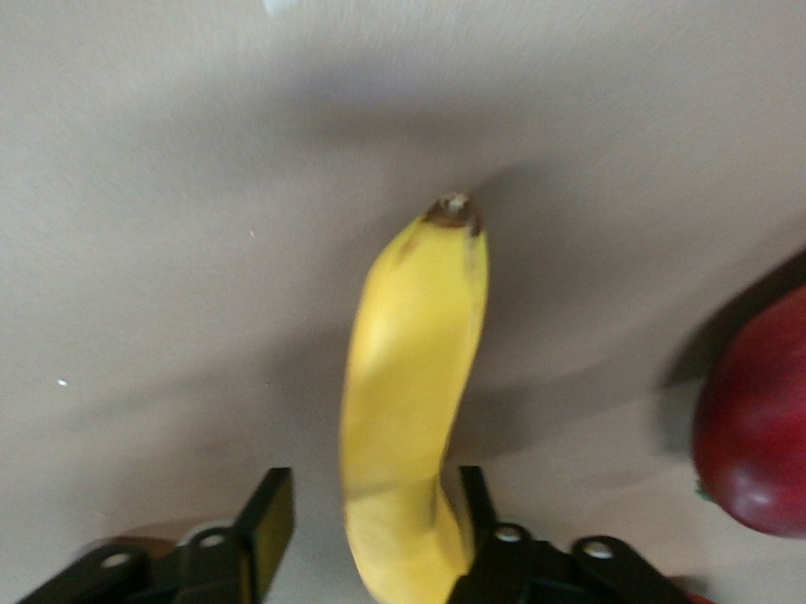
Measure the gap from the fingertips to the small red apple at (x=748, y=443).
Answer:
approx. 113 millimetres
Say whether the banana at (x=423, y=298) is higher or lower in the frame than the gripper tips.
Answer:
higher
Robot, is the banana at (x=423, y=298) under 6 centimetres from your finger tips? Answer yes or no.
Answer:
no
